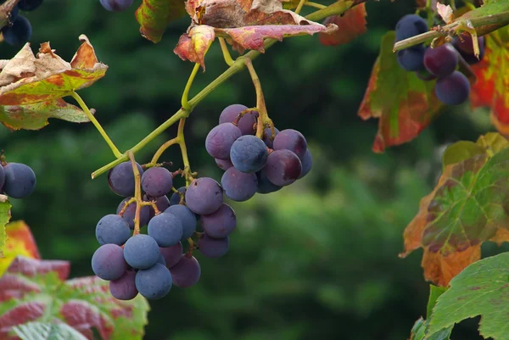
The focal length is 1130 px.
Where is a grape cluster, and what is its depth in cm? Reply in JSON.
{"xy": [437, 60], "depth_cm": 54.4}
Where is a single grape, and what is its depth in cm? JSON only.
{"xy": [243, 121], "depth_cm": 46.1}
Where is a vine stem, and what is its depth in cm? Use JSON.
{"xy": [97, 125], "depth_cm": 46.4}
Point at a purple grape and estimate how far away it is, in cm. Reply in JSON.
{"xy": [283, 167], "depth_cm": 44.2}
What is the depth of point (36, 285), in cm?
62.9
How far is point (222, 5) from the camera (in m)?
0.43
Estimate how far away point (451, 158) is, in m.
0.57
